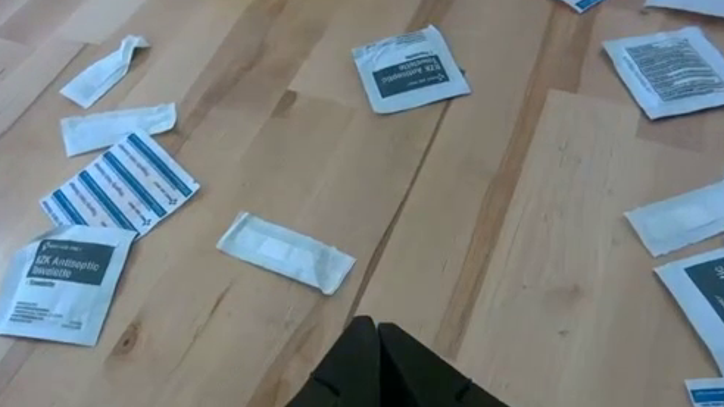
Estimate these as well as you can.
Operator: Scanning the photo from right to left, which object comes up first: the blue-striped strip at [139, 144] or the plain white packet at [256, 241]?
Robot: the plain white packet
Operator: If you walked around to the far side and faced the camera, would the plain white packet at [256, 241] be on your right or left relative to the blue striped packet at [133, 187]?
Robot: left
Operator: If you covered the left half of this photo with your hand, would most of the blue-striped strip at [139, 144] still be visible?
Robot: no
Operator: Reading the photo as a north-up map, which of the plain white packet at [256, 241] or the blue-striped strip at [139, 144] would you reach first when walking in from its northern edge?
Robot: the blue-striped strip
